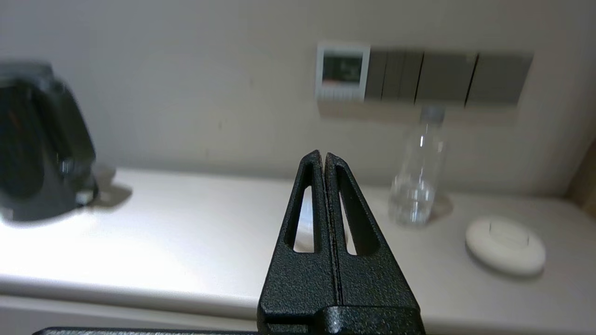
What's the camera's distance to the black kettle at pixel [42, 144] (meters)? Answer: Around 0.418 meters.
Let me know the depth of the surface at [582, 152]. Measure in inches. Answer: I'd estimate 21.1 inches.
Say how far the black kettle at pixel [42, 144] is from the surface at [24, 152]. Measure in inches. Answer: I get 0.9 inches.
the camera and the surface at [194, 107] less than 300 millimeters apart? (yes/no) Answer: No
